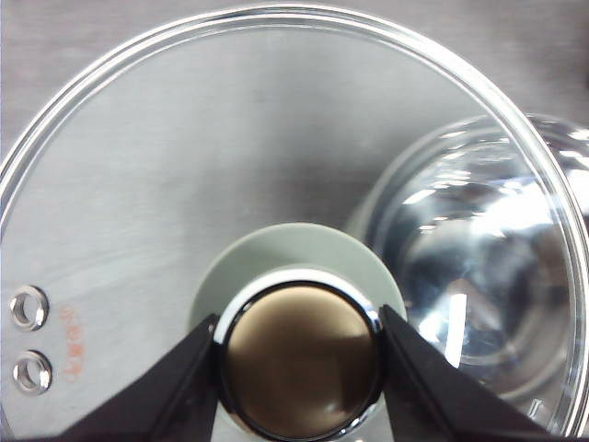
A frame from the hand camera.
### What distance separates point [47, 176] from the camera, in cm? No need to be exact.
45 cm

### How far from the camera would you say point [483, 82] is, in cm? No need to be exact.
16 cm

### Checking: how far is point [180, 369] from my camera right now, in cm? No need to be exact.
9 cm

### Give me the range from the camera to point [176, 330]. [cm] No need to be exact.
41 cm

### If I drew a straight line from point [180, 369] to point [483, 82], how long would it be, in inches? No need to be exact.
6 in

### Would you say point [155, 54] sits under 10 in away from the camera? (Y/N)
Y

